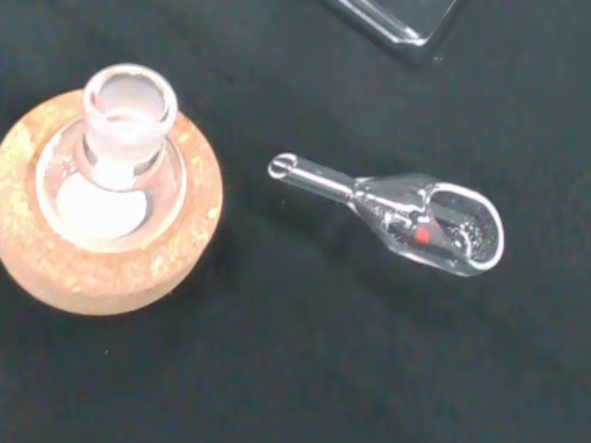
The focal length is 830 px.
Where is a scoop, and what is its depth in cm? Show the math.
Location: (408, 212)
Opposite edges: (269, 165), (503, 246)
Apparent size = sqrt((503 - 269)**2 + (246 - 165)**2) = 248 px
Actual size ~ 10.9 cm
Depth = focal length * actual size / apparent size = 830 * 10.9 / 248 = 36.5 cm
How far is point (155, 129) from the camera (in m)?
0.253
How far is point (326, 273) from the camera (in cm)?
34.4
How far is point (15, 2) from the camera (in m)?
0.344
